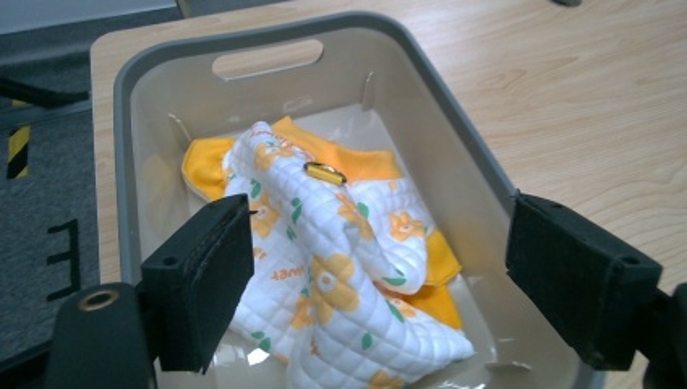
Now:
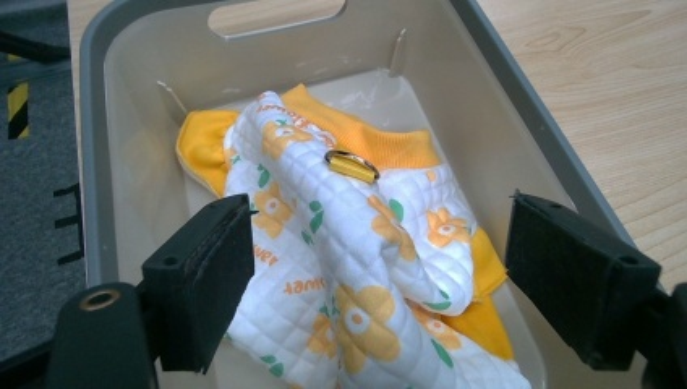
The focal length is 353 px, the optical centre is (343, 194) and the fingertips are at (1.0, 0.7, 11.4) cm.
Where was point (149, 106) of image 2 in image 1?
[161, 134]
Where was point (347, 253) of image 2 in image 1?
[319, 232]
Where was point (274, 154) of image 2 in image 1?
[264, 167]
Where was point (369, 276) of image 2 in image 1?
[334, 247]
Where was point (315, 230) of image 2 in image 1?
[295, 221]
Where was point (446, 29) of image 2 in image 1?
[402, 71]
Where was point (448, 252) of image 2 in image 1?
[406, 244]
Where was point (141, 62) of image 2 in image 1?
[157, 98]
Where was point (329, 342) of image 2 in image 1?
[308, 317]
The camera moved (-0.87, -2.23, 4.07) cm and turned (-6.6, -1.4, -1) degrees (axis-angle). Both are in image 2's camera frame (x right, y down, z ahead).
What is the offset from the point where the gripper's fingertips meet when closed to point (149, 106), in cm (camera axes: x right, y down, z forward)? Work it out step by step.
Same point in image 1: (161, 134)
Lens distortion: small
Corrected for the turn = (161, 134) rotated by (6.6, 1.4, 1) degrees = (168, 89)
Shift in x = 168 - 149 = 19 px
Pixels from centre = 168 - 343 = -175 px
Depth = (focal length · move right - pixels from centre · move ahead) / shift = (353 · (-0.87) - (-175) · 4.07) / 19 = (-307.11 - (-712.25)) / 19 = 405.14 / 19 = 21.3 cm
Right of the camera = (x - centre x) · depth / focal length = (149 - 343) · 21.3 / 353 = -11.7 cm
Down from the camera = (y - centre y) · depth / focal length = (106 - 194) · 21.3 / 353 = -5.3 cm
Offset = (right, down, depth) - fingertips = (-11.7, -5.3, 21.3) - (1.0, 0.7, 11.4) = (-12.7, -6.0, 9.9) cm
If I closed now, would that point be between the fingertips? no
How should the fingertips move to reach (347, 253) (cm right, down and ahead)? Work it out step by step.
Same point in image 1: (319, 232)
Lens distortion: small
Corrected for the turn = (319, 232) rotated by (6.6, 1.4, 1) degrees = (327, 191)
Shift in y = 191 - 253 = -62 px
Pixels from centre = 191 - 194 = -3 px
Depth = (focal length · move down - pixels from centre · move ahead) / shift = (353 · (-2.23) - (-3) · 4.07) / (-62) = (-787.19 - (-12.21)) / (-62) = -774.98 / (-62) = 12.5 cm
Right of the camera = (x - centre x) · depth / focal length = (347 - 343) · 12.5 / 353 = 0.1 cm
Down from the camera = (y - centre y) · depth / focal length = (253 - 194) · 12.5 / 353 = 2.1 cm
Offset = (right, down, depth) - fingertips = (0.1, 2.1, 12.5) - (1.0, 0.7, 11.4) = (-0.9, 1.4, 1.1) cm
If I closed now, would that point be between the fingertips? maybe
